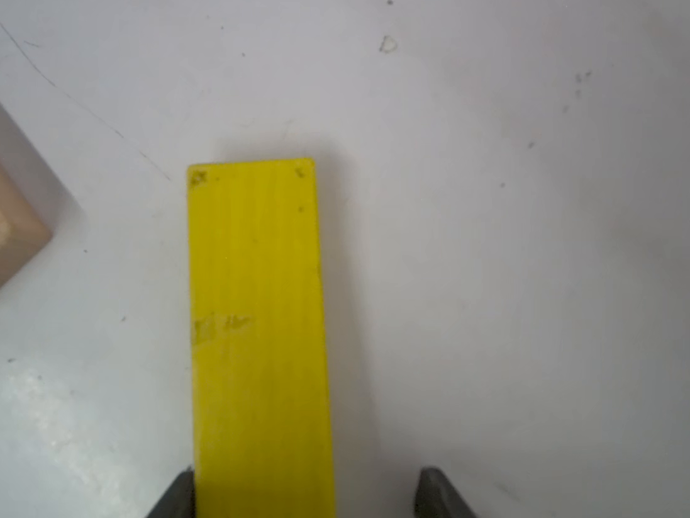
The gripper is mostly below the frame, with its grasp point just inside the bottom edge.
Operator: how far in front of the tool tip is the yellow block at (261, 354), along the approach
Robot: Estimated 0.007 m.
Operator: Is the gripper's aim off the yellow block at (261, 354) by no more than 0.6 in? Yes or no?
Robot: No.
